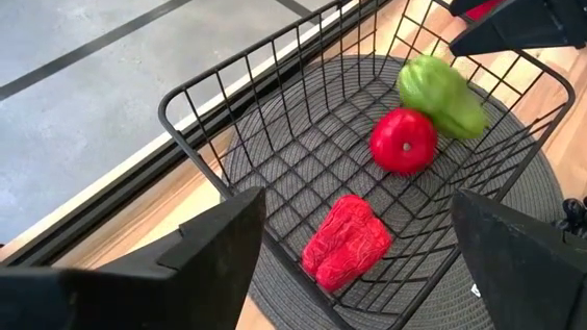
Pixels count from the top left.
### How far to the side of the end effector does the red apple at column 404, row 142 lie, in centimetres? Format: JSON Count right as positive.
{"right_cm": 5.7}

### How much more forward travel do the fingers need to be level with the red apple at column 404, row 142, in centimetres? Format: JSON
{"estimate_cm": 21.5}

